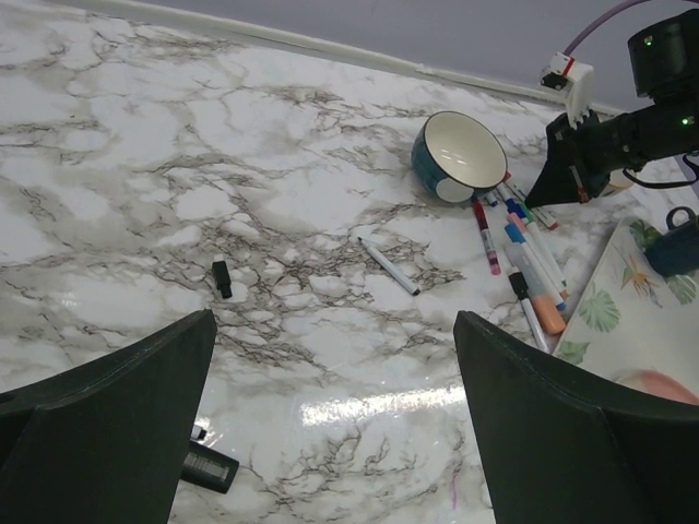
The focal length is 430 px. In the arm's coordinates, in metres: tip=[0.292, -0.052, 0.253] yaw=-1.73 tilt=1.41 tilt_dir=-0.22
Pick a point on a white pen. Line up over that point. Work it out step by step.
White pen: pixel (384, 262)
Where the gripper would land: (248, 430)
Gap right in the picture ≈ 0.121 m
Gap up in the picture ≈ 0.173 m
Picture right, in the arm's axes = (cos(yaw), sin(yaw)) = (cos(-1.73), sin(-1.73)) = (-0.159, -0.987)
Picture up, in the arm's axes = (-sin(yaw), cos(yaw)) = (0.987, -0.159)
Move = gap right * picture right + gap up * picture up = 0.121 * (-0.159, -0.987) + 0.173 * (0.987, -0.159) = (0.152, -0.147) m
Target = tip + move = (0.292, -0.052) + (0.152, -0.147) = (0.444, -0.199) m
Distance to move = sqrt(0.152^2 + (-0.147)^2) = 0.211 m
Lined up already (within 0.02 m)? 0.211 >= 0.02, so no
